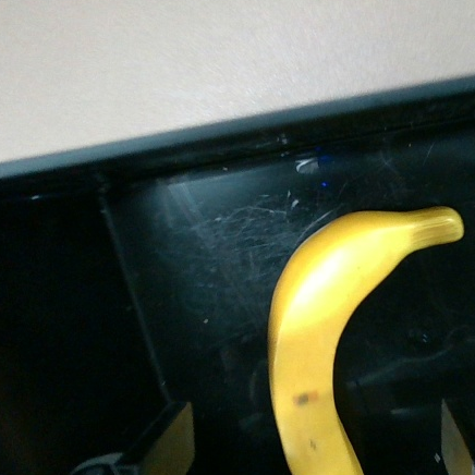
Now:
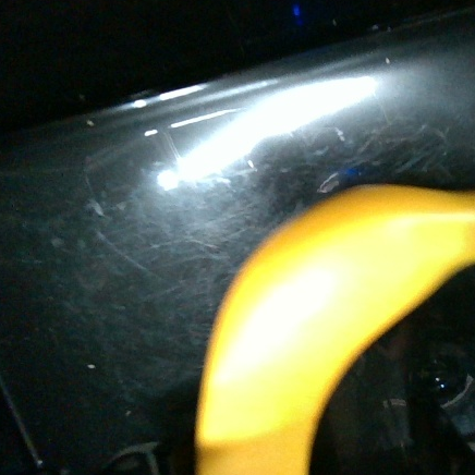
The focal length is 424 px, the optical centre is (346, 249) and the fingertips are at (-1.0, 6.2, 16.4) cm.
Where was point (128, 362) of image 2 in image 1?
[230, 319]
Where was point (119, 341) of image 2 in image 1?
[226, 306]
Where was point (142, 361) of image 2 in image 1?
[240, 319]
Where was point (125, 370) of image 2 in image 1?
[228, 325]
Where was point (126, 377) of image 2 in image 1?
[228, 329]
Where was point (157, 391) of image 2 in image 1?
[248, 339]
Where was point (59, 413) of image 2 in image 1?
[179, 353]
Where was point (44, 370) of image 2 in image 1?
[173, 323]
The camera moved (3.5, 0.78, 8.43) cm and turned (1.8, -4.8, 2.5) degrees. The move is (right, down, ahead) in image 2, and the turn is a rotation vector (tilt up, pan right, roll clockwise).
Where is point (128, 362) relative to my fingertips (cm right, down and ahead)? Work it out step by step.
In image 1: (230, 319)
Lens distortion: small
Corrected for the turn = (230, 319) rotated by (-1.8, 4.8, -2.5) degrees = (270, 335)
Parallax in x = 270 - 128 = 142 px
Pixels from centre = 270 - 346 = -76 px
Depth = (focal length * move right - pixels from centre * move ahead) / parallax = (424 * 3.5 - (-76) * 8.43) / 142 = (1484 - (-640.68)) / 142 = 2124.68 / 142 = 15.0 cm
Right of the camera = (x - centre x) * depth / focal length = (128 - 346) * 15.0 / 424 = -7.7 cm
Down from the camera = (y - centre y) * depth / focal length = (362 - 249) * 15.0 / 424 = 4.0 cm
From the fingertips = (right, down, depth) - fingertips = (-7.7, 4.0, 15.0) - (-1.0, 6.2, 16.4) = (-6.7, -2.2, -1.4) cm
Between the fingers? no
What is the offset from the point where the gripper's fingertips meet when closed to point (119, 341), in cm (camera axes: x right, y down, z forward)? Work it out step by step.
In image 1: (226, 306)
Lens distortion: small
Corrected for the turn = (226, 306) rotated by (-1.8, 4.8, -2.5) degrees = (266, 323)
Parallax in x = 266 - 119 = 147 px
Pixels from centre = 266 - 346 = -80 px
Depth = (focal length * move right - pixels from centre * move ahead) / parallax = (424 * 3.5 - (-80) * 8.43) / 147 = (1484 - (-674.4)) / 147 = 2158.4 / 147 = 14.7 cm
Right of the camera = (x - centre x) * depth / focal length = (119 - 346) * 14.7 / 424 = -7.9 cm
Down from the camera = (y - centre y) * depth / focal length = (341 - 249) * 14.7 / 424 = 3.2 cm
From the fingertips = (right, down, depth) - fingertips = (-7.9, 3.2, 14.7) - (-1.0, 6.2, 16.4) = (-6.9, -3.0, -1.7) cm
Between the fingers? no
